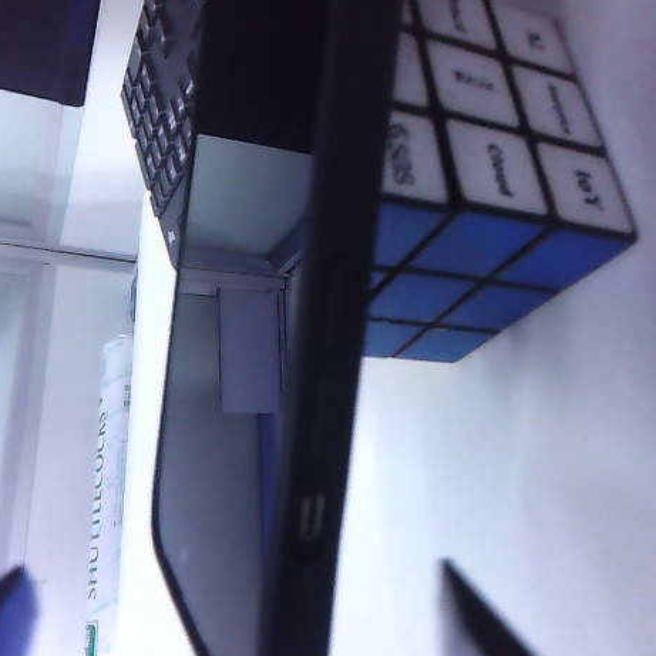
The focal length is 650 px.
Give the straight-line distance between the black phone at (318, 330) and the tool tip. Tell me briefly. From the fingertips, the distance to the black phone at (318, 330) comes to 4.3 centimeters.
